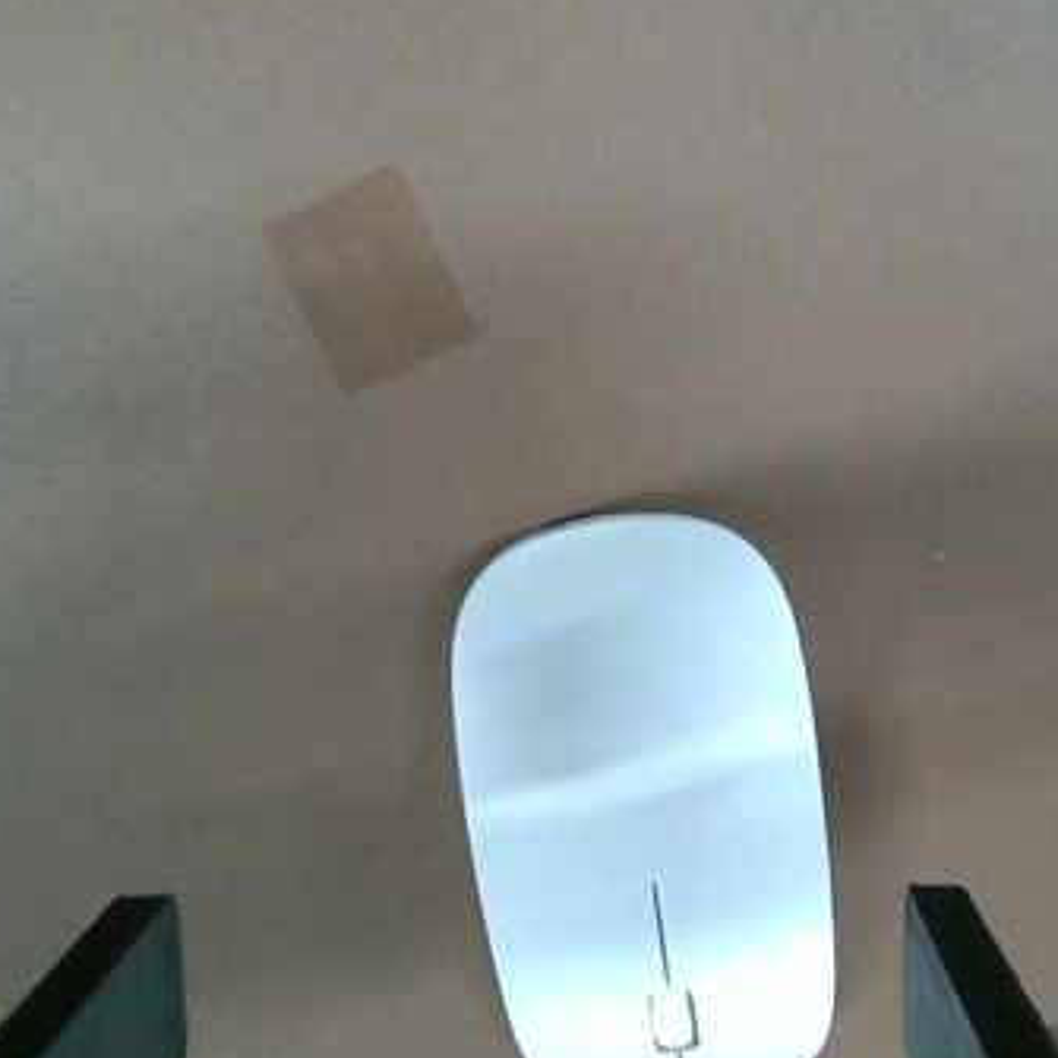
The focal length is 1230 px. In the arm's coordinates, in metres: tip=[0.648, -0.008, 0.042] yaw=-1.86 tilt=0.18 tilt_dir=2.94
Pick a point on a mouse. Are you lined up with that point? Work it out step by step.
Mouse: pixel (626, 677)
Spot straight below the gripper: (559, 760)
Gap right in the image ≈ 0.012 m
Gap up in the image ≈ 0.014 m
Image right, in the arm's axes = (cos(yaw), sin(yaw)) = (cos(-1.86), sin(-1.86)) = (-0.285, -0.958)
Image up, in the arm's axes = (-sin(yaw), cos(yaw)) = (0.958, -0.285)
Move = gap right * image right + gap up * image up = 0.012 * (-0.285, -0.958) + 0.014 * (0.958, -0.285) = (0.010, -0.015) m
New position = tip + move = (0.648, -0.008) + (0.010, -0.015) = (0.658, -0.023) m
Distance to move = sqrt(0.010^2 + (-0.015)^2) = 0.018 m
Lined up (within 0.02 m)? 0.018 < 0.02, so yes
